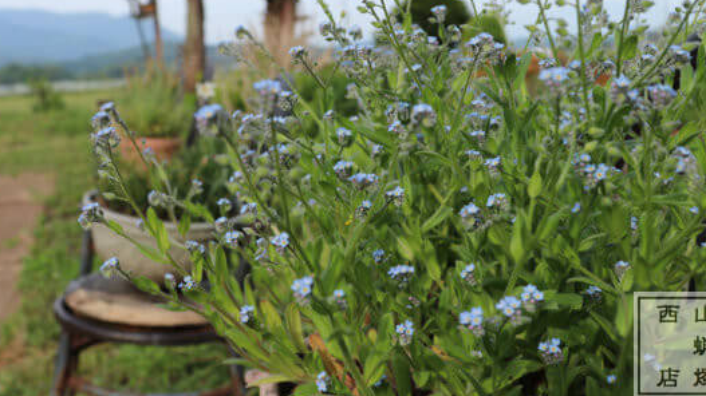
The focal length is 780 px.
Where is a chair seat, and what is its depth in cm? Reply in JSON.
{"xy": [123, 304], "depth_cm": 188.2}
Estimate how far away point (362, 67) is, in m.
1.259
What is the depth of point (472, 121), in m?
1.238
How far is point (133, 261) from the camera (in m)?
1.918
